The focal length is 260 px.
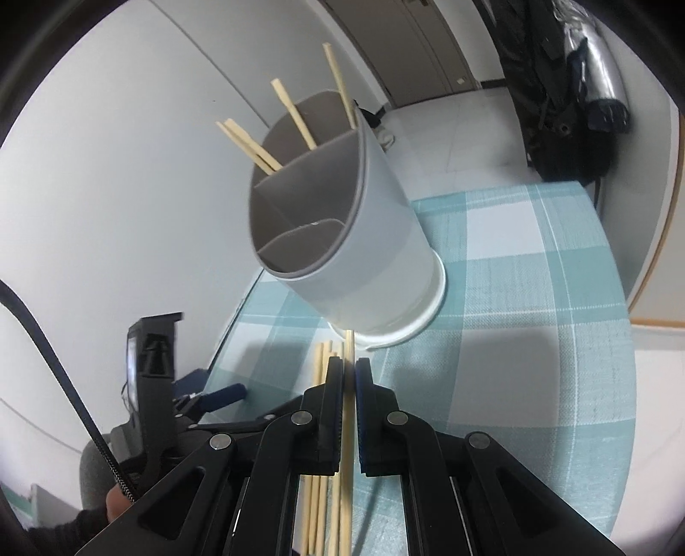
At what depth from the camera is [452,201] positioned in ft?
0.92

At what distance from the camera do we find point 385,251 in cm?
15.2

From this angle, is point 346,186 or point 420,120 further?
point 420,120

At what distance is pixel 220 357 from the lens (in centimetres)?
33.4

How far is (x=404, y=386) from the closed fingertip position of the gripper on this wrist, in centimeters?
7.7

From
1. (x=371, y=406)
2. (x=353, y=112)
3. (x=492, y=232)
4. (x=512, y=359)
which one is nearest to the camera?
(x=371, y=406)

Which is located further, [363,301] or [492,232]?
[492,232]

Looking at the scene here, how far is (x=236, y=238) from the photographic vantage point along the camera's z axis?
109.0cm

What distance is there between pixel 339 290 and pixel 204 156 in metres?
1.15

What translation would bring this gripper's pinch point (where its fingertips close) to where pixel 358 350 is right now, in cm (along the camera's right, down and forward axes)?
(0.5, 1.0, 9.9)

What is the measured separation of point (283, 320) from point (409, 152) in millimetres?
1398

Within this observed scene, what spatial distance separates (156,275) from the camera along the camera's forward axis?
2.684ft

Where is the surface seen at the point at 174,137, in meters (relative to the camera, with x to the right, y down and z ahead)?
(-0.741, -0.668, 0.774)

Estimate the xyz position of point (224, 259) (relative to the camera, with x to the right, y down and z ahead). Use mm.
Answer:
(-549, -164, 1054)

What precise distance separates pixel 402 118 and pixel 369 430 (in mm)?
2336

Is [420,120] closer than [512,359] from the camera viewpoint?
No

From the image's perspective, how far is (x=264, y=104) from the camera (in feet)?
3.63

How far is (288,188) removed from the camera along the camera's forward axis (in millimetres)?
184

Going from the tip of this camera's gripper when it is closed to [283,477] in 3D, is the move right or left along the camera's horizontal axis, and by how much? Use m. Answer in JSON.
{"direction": "left", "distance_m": 0.018}

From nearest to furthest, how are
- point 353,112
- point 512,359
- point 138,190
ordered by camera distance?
point 353,112 → point 512,359 → point 138,190

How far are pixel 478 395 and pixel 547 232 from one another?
160 mm

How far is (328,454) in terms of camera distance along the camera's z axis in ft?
0.22

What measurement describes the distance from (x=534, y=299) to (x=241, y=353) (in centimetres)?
32.6

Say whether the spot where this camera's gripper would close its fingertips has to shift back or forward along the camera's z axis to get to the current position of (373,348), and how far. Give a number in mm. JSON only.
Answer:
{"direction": "forward", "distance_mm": 92}

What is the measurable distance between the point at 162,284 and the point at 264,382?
87.0 centimetres

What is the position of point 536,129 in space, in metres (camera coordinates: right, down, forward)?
(0.305, -0.275, 0.288)

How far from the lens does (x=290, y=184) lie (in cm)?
17.9
